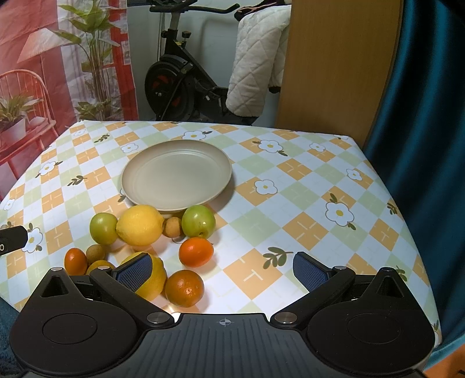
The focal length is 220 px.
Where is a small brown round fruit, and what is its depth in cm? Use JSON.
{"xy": [171, 227], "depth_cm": 29.2}
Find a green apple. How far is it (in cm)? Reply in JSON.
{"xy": [103, 227], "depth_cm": 26.6}
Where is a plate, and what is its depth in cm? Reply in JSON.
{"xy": [176, 171], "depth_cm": 40.1}
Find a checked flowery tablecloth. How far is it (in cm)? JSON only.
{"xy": [291, 186], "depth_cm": 38.6}
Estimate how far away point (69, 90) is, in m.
0.743
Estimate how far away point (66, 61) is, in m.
0.637
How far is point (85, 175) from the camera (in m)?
0.400
